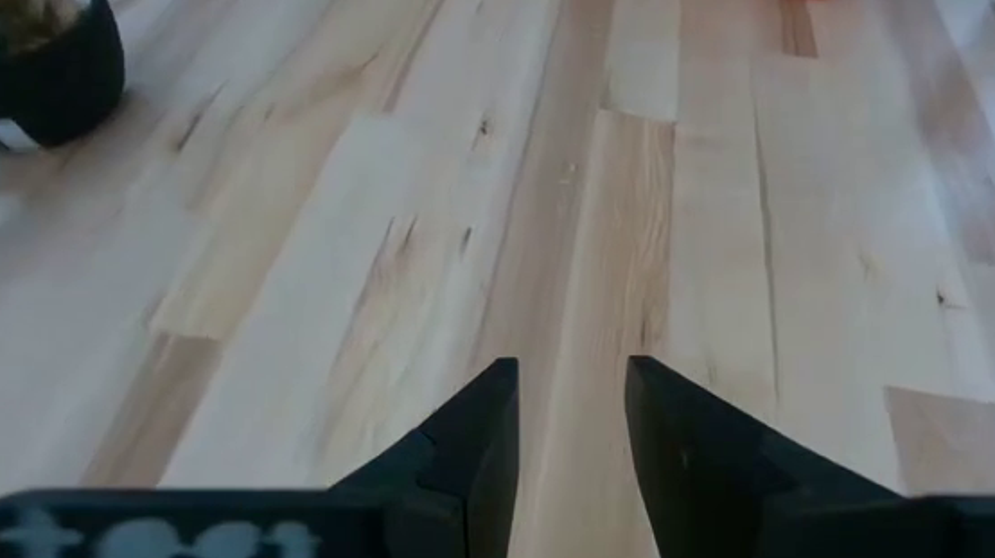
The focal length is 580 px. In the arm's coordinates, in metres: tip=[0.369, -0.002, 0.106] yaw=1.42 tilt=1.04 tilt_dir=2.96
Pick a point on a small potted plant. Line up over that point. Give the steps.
Small potted plant: at (33, 33)
Going straight down, the gripper lands at: (542, 546)
Gap right in the picture ≈ -0.227 m
Gap up in the picture ≈ 0.193 m
Picture right, in the arm's axes = (cos(yaw), sin(yaw)) = (cos(1.42), sin(1.42)) = (0.150, 0.989)
Picture up, in the arm's axes = (-sin(yaw), cos(yaw)) = (-0.989, 0.150)
Move = gap right × picture right + gap up × picture up = -0.227 × (0.150, 0.989) + 0.193 × (-0.989, 0.150) = (-0.225, -0.196) m
Target = tip + move = (0.369, -0.002) + (-0.225, -0.196) = (0.144, -0.198) m
Length of the move = √((-0.225)² + (-0.196)²) = 0.298 m
Lined up already (within 0.02 m)? 0.298 ≥ 0.02, so no
